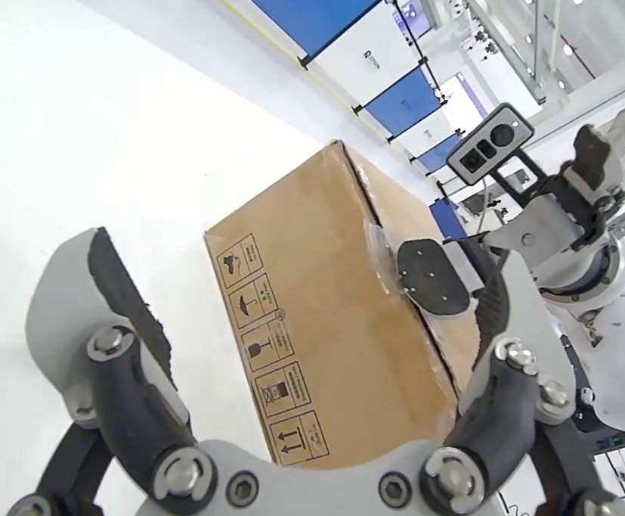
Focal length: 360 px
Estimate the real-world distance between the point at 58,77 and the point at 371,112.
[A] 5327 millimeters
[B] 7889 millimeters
A

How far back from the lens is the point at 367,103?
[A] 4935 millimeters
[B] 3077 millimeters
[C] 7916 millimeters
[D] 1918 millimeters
A

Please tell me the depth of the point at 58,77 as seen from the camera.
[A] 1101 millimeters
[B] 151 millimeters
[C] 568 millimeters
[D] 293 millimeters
D

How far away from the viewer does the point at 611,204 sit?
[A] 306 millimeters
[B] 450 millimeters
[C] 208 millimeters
C

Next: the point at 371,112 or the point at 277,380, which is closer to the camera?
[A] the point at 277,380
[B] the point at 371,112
A

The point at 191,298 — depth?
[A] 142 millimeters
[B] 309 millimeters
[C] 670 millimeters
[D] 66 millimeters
B

